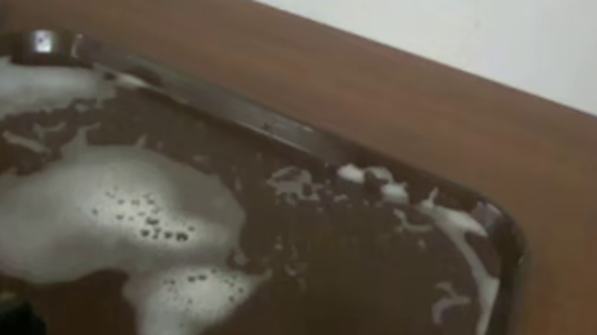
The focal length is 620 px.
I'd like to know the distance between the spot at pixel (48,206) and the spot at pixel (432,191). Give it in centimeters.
23.6

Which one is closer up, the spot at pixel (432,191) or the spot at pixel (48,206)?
spot at pixel (48,206)

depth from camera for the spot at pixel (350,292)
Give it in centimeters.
33.7

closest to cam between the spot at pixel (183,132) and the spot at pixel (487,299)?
spot at pixel (487,299)

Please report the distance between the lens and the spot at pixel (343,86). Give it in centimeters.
53.7

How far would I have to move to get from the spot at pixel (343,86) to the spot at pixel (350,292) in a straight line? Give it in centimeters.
24.3

